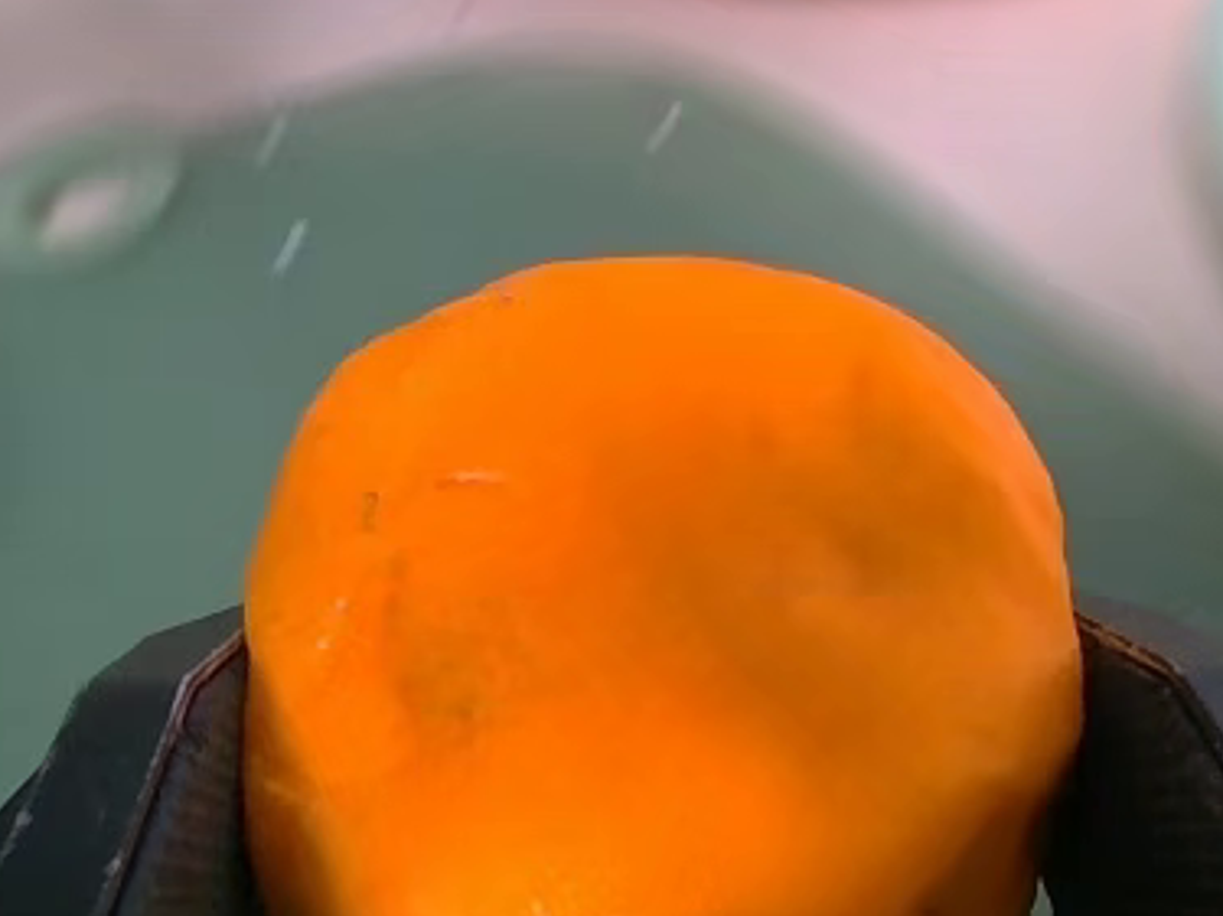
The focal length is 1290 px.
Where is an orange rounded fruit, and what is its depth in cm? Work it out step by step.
Pixel: (666, 715)
Edge pixels: (246, 723), (1077, 723)
Size in the image = 1077 - 246 = 831 px
Real size: about 5.0 cm
Depth = focal length * real size / size in the image = 1290 * 5.0 / 831 = 7.8 cm
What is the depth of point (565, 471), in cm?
7.8
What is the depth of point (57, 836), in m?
0.07
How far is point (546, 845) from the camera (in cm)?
6.9
